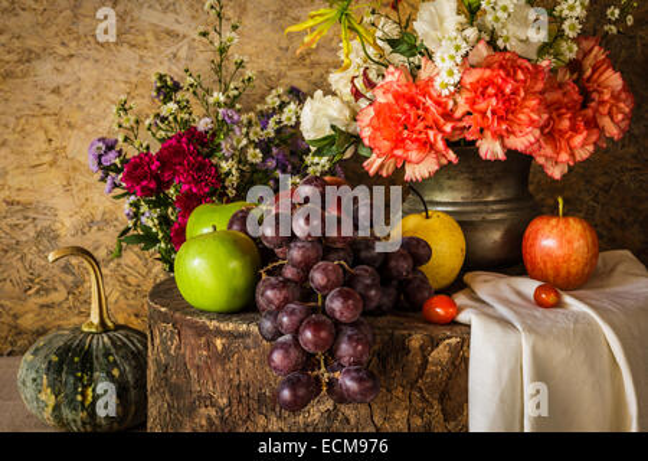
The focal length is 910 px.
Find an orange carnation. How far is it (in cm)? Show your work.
Position in the image: (409, 124)
Opposite edges: (405, 179), (424, 59)
Size in the image = √((424 − 405)² + (179 − 59)²) = 121 px
Actual size ≈ 11.5 cm
Distance = focal length × actual size ÷ size in the image = 910 × 11.5 ÷ 121 = 86.5 cm
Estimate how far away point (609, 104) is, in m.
0.908
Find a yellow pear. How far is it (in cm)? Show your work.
Position in the image: (439, 244)
Opposite edges: (422, 213), (454, 280)
Size in the image = √((454 − 422)² + (280 − 213)²) = 74 px
Actual size ≈ 7.3 cm
Distance = focal length × actual size ÷ size in the image = 910 × 7.3 ÷ 74 = 89.8 cm
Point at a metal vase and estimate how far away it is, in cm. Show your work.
Position in the image: (483, 205)
Opposite edges: (447, 166), (520, 261)
Size in the image = √((520 − 447)² + (261 − 166)²) = 120 px
Actual size ≈ 12.7 cm
Distance = focal length × actual size ÷ size in the image = 910 × 12.7 ÷ 120 = 96.3 cm
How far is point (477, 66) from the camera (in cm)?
86.9
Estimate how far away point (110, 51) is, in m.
1.207
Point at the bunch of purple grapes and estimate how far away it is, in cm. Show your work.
Position in the image: (330, 303)
Opposite edges: (304, 406), (324, 182)
Size in the image = √((324 − 304)² + (406 − 182)²) = 225 px
Actual size ≈ 19.4 cm
Distance = focal length × actual size ÷ size in the image = 910 × 19.4 ÷ 225 = 78.5 cm
